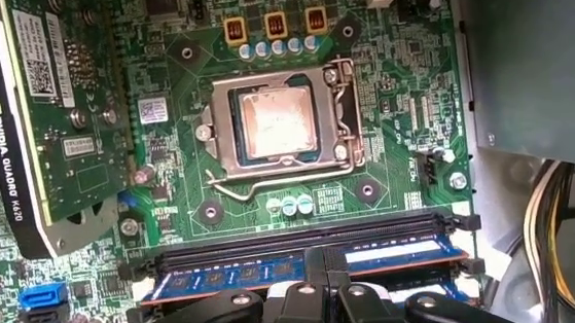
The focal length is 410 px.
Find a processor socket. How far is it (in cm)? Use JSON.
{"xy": [276, 123], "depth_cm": 18.5}
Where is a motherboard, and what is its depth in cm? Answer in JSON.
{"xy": [240, 69], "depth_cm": 18.6}
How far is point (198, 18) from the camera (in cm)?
18.0
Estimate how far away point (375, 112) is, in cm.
19.0
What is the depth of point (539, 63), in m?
0.145
